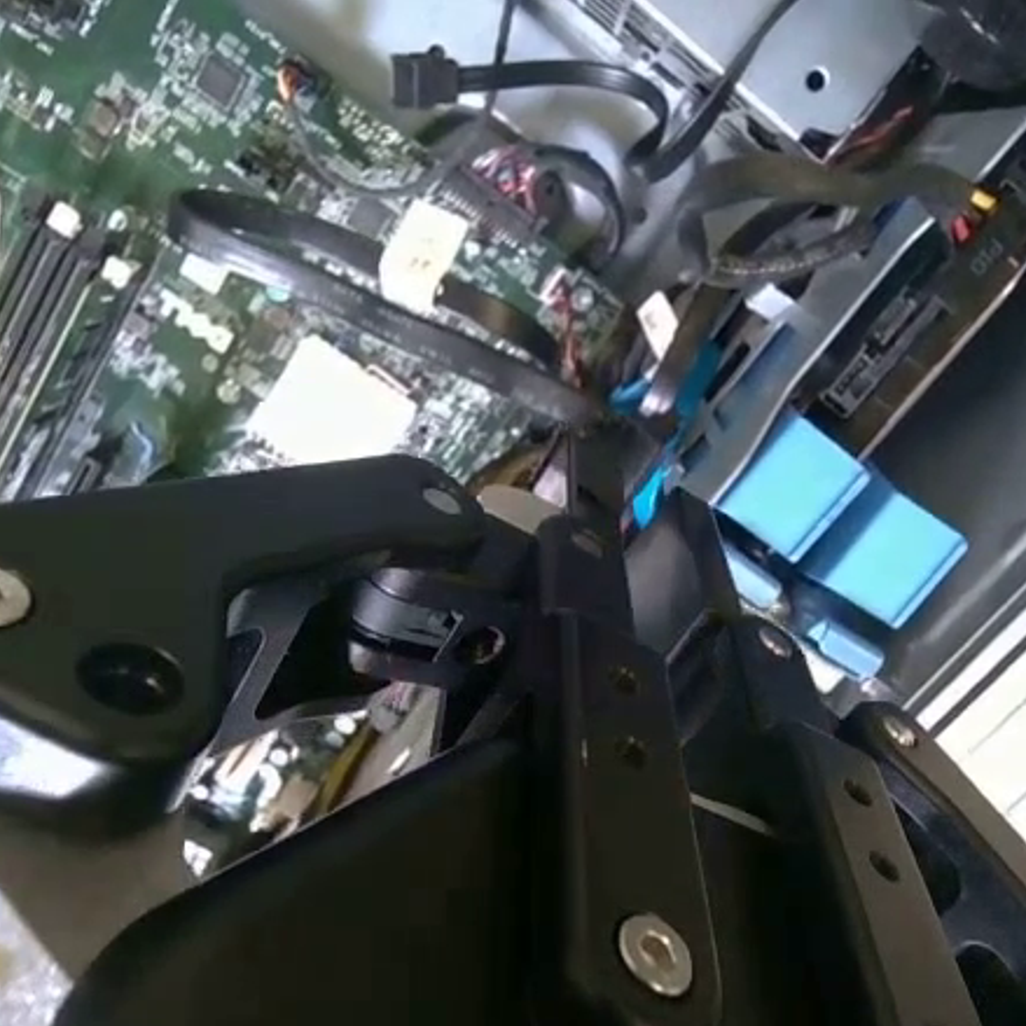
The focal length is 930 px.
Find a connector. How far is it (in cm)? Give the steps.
Location: (426, 78)
Edge pixels: (394, 81), (460, 77)
Apparent size = √((460 - 394)² + (81 - 77)²) = 66 px
True size ≈ 1.8 cm
Distance = focal length · true size / apparent size = 930 · 1.8 / 66 = 25.4 cm
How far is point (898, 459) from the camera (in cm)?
28.5
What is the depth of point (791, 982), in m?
0.075
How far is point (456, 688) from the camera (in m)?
0.108
